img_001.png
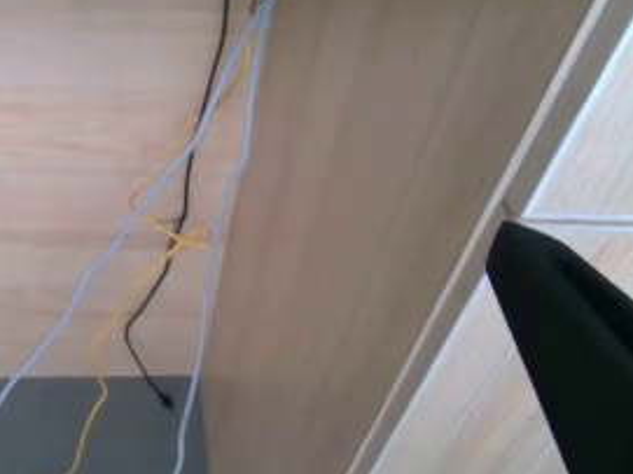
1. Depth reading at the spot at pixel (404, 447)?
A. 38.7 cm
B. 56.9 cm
B. 56.9 cm
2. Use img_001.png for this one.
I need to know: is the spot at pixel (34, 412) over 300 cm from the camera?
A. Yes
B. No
B. No
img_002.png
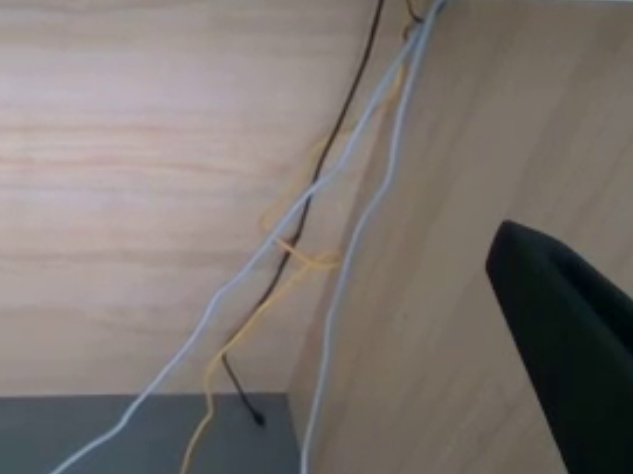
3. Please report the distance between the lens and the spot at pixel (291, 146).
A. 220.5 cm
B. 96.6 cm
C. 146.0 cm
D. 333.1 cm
B. 96.6 cm
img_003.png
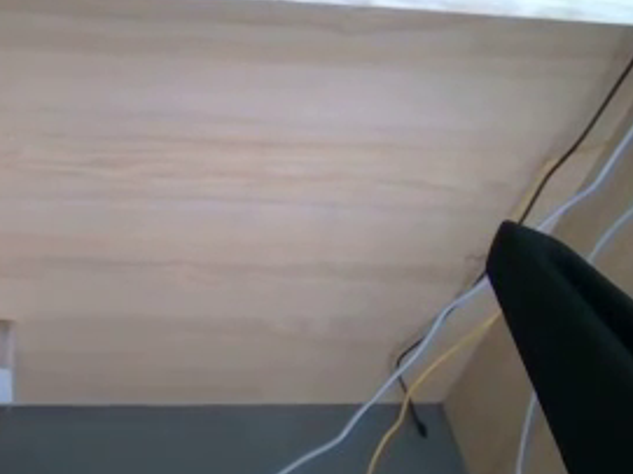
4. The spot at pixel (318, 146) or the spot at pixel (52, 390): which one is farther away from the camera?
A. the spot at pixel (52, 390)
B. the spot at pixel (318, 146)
A. the spot at pixel (52, 390)
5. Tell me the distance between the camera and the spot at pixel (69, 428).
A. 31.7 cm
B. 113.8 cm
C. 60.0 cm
B. 113.8 cm
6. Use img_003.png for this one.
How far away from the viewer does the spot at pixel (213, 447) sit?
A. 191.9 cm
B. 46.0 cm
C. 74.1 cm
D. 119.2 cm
D. 119.2 cm
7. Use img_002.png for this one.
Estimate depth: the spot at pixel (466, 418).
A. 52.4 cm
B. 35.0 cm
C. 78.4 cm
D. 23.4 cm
C. 78.4 cm
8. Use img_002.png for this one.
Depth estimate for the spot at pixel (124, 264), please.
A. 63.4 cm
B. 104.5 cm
B. 104.5 cm
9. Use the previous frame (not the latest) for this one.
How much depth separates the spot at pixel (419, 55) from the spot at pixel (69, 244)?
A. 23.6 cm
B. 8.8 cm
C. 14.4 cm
C. 14.4 cm
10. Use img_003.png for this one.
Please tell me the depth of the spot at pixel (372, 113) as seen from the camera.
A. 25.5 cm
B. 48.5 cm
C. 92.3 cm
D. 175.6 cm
C. 92.3 cm
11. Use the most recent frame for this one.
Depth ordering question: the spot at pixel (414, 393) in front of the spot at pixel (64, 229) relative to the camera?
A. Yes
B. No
B. No
